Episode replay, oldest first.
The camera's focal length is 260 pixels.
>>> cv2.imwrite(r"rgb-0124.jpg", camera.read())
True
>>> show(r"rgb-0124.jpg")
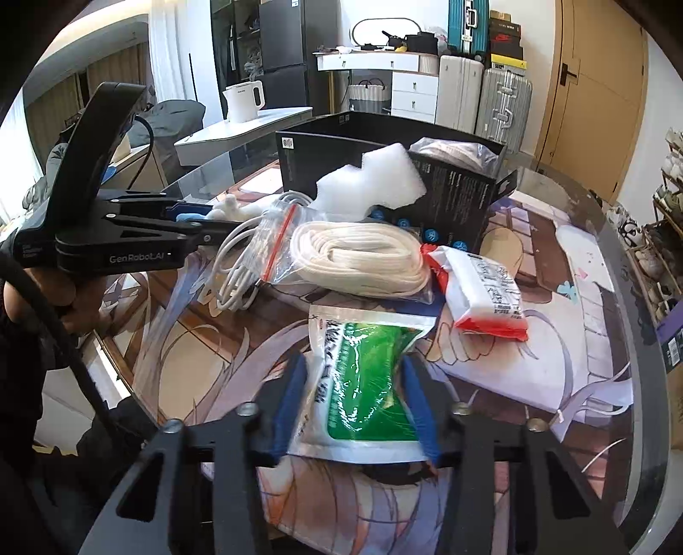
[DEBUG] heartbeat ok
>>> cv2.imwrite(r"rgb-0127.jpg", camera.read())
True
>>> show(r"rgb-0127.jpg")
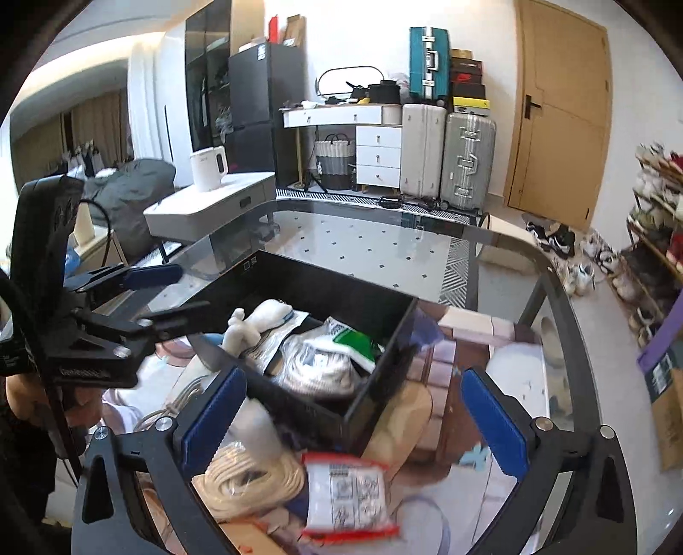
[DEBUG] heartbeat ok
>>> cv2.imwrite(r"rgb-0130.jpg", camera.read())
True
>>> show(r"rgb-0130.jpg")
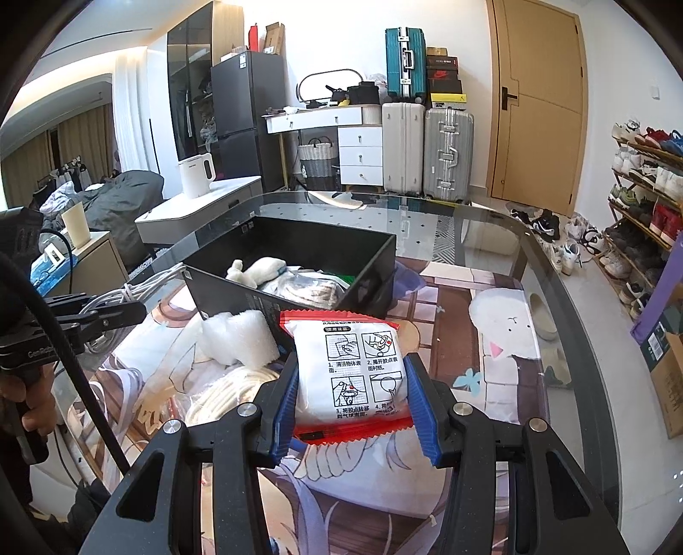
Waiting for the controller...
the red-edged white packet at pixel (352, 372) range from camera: 4.1 inches.
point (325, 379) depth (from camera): 4.0 inches.
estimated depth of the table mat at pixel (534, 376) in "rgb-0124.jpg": 4.8 inches.
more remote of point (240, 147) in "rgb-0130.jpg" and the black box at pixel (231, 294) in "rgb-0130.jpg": Point (240, 147) in "rgb-0130.jpg".
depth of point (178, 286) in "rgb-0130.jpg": 12.3 inches.
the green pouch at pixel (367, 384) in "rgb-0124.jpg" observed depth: 4.2 inches.
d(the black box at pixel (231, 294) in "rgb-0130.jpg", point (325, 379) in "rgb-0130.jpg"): 4.9 inches.
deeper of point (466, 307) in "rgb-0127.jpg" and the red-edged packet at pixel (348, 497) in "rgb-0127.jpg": Point (466, 307) in "rgb-0127.jpg".
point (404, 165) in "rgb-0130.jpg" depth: 67.2 inches.
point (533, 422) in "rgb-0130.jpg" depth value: 2.5 inches.
